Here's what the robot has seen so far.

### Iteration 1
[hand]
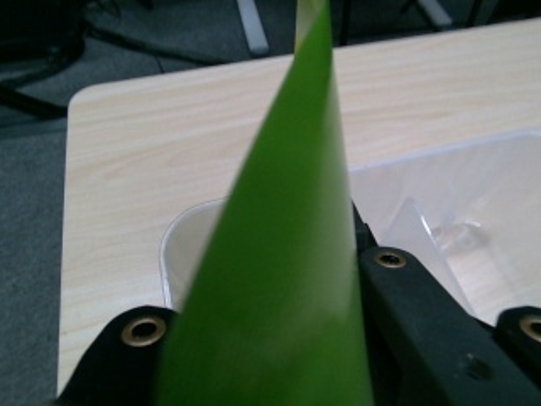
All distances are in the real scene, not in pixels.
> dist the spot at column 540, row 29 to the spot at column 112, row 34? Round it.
135 centimetres

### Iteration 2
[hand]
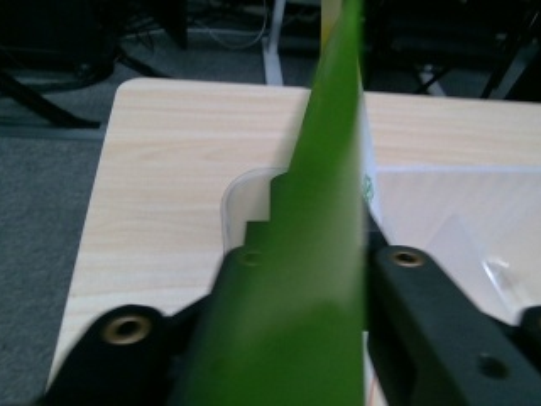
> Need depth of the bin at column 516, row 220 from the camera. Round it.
24 centimetres
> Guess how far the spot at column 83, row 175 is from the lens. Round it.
106 centimetres
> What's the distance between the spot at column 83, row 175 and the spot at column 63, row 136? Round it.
18 centimetres
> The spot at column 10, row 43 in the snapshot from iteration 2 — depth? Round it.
116 centimetres
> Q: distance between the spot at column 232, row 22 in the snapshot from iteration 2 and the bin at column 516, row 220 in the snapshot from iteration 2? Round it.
182 centimetres
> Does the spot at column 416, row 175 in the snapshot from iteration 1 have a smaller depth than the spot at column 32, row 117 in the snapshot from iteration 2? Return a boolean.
True
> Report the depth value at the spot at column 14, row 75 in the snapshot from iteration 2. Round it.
124 centimetres
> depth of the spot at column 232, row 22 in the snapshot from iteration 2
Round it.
178 centimetres
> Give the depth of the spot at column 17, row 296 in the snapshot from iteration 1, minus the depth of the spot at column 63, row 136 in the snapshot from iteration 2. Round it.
-27 centimetres
